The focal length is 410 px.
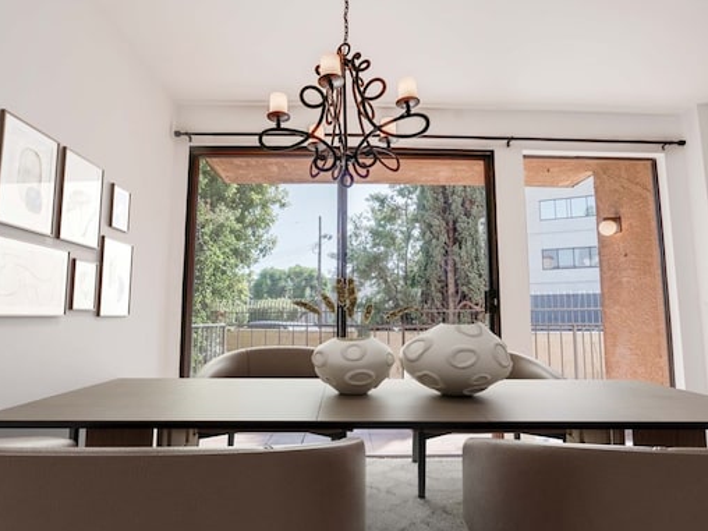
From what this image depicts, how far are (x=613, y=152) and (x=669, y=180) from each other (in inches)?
19.8

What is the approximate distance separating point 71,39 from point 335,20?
4.43ft

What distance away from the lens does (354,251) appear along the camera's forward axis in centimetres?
344

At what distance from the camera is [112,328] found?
2.30m

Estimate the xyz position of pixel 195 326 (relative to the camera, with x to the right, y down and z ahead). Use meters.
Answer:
(-1.28, 0.50, 3.30)

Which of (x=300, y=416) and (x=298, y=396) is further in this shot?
(x=298, y=396)

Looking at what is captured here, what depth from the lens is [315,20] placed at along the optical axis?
2.38 meters

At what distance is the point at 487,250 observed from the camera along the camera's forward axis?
342 cm

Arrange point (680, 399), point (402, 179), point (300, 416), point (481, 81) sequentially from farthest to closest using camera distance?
1. point (402, 179)
2. point (481, 81)
3. point (680, 399)
4. point (300, 416)

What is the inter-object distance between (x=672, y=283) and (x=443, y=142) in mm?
2194

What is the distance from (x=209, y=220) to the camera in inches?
135

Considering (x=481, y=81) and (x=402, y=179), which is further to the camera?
(x=402, y=179)

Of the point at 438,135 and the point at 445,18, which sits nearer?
the point at 445,18

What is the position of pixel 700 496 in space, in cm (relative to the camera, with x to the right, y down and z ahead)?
(56, 37, 66)

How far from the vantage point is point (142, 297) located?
9.05ft

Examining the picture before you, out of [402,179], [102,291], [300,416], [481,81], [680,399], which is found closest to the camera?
[300,416]

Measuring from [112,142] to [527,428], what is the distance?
8.14ft

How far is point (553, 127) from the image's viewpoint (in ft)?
11.4

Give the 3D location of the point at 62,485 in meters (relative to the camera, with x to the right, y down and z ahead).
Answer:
(-0.44, 0.33, 0.61)

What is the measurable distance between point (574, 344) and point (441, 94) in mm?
3217

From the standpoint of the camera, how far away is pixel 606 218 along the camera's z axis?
445cm

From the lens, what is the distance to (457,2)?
7.37 ft

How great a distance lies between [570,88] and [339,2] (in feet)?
6.37
